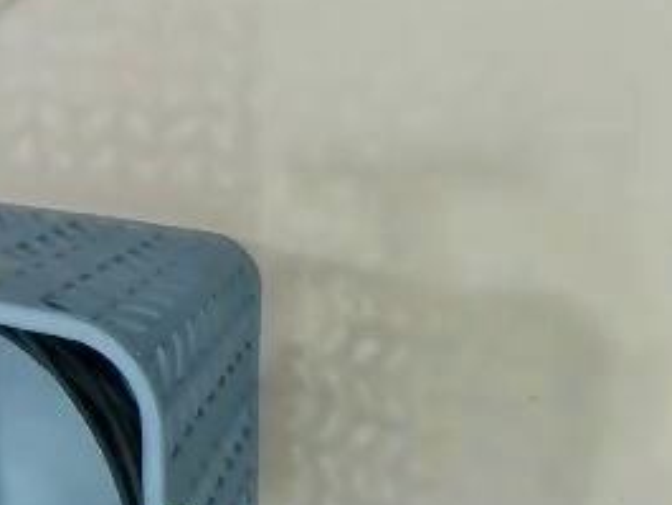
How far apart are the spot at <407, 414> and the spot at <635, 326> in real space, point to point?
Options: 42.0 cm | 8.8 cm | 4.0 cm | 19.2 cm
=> 8.8 cm
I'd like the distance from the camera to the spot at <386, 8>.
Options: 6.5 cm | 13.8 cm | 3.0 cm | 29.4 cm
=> 29.4 cm
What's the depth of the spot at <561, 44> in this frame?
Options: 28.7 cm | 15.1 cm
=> 28.7 cm
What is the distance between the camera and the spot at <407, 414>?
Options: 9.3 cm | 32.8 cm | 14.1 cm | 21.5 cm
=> 32.8 cm
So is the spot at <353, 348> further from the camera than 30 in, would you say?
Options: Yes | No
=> No
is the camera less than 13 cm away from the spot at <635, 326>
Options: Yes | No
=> No
